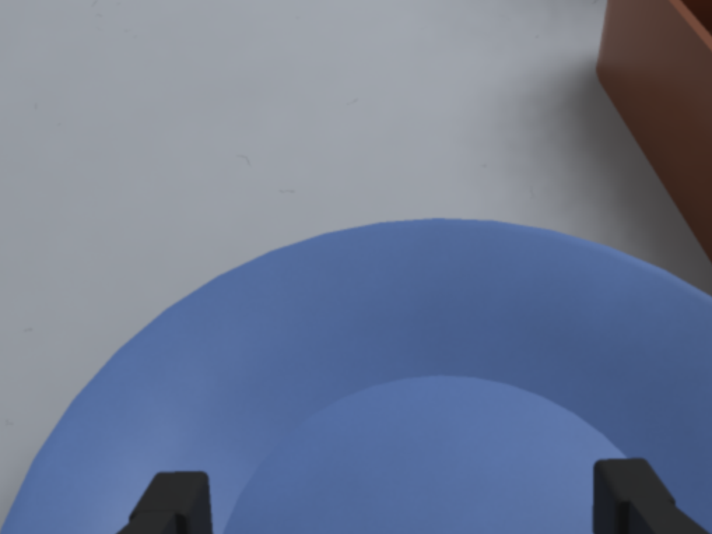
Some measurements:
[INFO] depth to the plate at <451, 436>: 173 millimeters.
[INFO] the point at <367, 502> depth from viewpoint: 164 millimeters.
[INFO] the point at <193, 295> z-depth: 184 millimeters.
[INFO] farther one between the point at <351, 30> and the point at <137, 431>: The point at <351, 30>.
